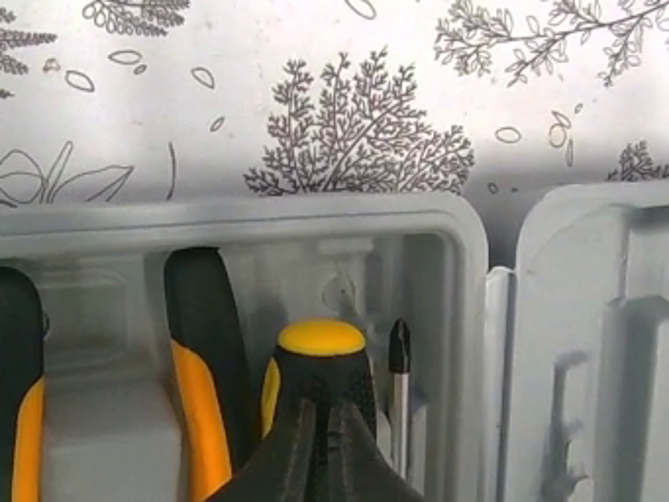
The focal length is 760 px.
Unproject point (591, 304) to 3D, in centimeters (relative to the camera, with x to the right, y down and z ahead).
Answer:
(7.1, 1.5, 20.9)

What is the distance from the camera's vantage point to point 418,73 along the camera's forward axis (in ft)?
0.602

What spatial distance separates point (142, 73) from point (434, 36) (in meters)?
0.070

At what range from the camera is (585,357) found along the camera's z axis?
0.693 feet

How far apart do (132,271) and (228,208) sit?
0.024m

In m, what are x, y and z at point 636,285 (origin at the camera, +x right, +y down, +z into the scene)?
(0.086, 0.010, 0.216)

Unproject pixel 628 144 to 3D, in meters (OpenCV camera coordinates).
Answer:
(0.083, -0.030, 0.218)

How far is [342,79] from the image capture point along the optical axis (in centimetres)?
17.5

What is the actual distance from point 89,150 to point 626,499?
181mm

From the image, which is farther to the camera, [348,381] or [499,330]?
[499,330]

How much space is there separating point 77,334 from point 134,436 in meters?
0.025

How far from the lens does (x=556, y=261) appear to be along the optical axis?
20.1cm

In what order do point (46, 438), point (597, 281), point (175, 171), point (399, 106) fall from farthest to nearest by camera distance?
point (597, 281)
point (399, 106)
point (175, 171)
point (46, 438)

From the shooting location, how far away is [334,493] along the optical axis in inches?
3.83

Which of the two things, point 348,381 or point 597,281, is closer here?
point 348,381

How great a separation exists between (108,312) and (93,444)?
0.092 ft

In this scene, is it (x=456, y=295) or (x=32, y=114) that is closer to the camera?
(x=32, y=114)

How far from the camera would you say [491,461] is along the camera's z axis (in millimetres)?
197

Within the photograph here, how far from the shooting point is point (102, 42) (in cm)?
15.1

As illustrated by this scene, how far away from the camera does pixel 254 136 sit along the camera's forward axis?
16.7 cm

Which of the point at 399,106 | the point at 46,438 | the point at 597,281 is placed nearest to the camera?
the point at 46,438

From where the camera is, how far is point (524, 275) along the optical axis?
0.192 metres
